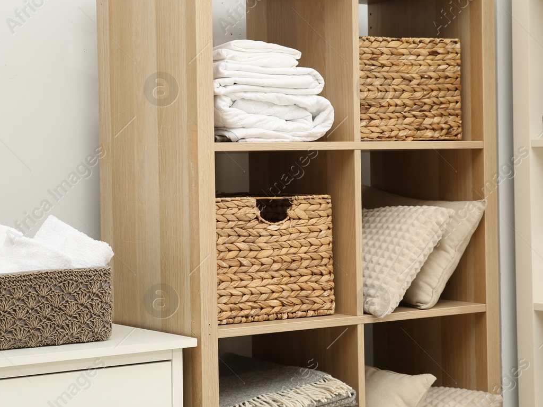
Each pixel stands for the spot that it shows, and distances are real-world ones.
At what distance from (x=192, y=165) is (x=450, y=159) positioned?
73 cm

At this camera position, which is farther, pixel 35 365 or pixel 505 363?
pixel 505 363

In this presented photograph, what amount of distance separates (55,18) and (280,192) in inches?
26.6

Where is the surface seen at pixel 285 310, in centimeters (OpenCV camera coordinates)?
(3, 22, 178)

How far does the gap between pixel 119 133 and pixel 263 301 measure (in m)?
0.50

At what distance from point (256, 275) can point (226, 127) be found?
1.02 ft

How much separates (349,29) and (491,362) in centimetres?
85

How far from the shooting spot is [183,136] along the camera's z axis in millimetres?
1679

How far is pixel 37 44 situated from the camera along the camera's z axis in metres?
1.97

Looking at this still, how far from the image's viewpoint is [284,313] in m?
1.78

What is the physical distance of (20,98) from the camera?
196 centimetres

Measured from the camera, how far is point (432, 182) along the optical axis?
84.1 inches

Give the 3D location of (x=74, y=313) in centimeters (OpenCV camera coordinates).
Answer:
(-37, 20, 158)

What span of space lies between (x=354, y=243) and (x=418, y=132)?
1.04ft

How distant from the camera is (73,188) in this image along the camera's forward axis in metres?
2.03

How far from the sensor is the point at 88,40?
6.72ft

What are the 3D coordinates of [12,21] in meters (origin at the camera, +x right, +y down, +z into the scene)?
(-0.59, -0.42, 1.94)

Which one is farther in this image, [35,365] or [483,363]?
[483,363]

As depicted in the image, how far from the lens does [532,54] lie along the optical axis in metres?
1.94

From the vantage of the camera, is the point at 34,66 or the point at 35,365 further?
the point at 34,66

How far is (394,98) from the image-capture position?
6.30 feet
